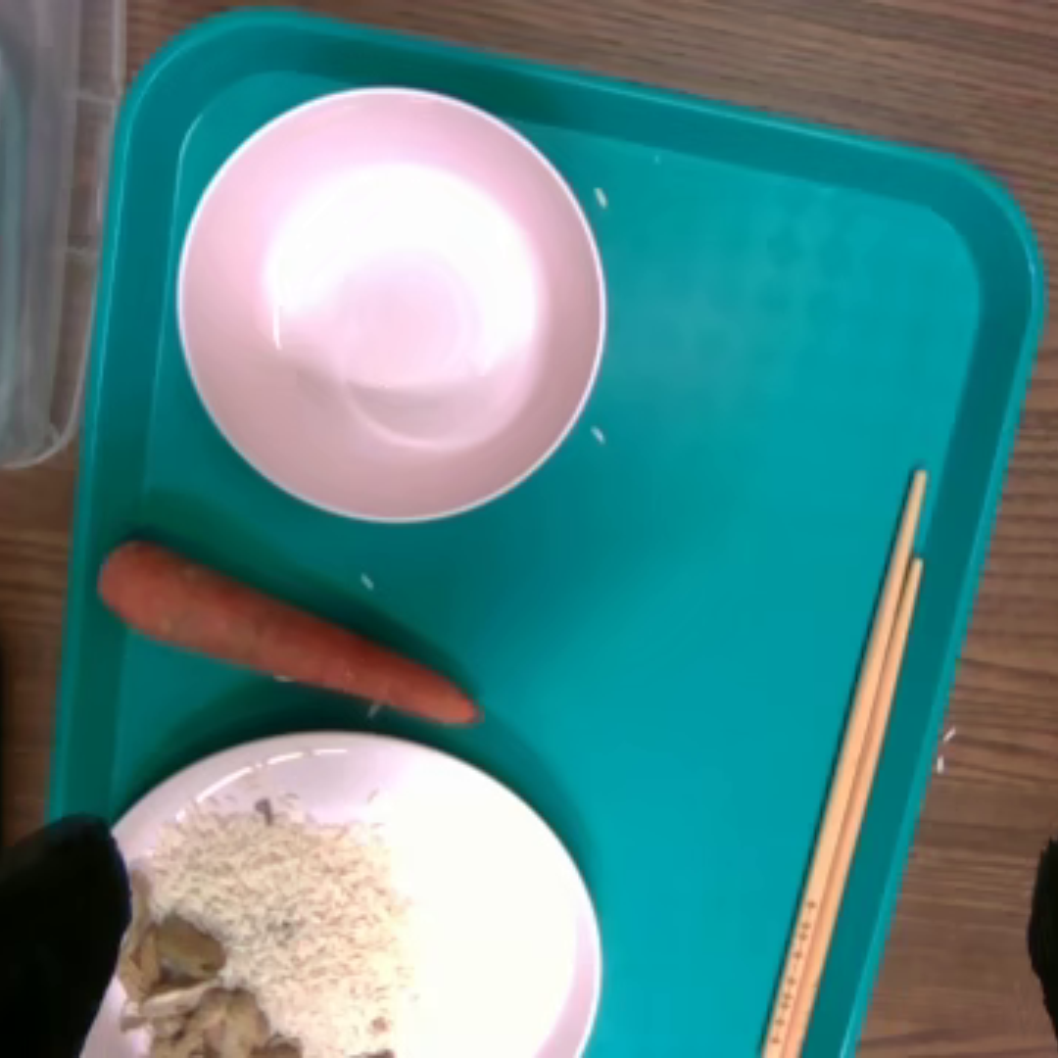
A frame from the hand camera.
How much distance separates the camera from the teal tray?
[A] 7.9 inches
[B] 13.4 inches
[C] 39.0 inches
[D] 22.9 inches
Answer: B
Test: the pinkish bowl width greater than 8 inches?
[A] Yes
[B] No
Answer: B
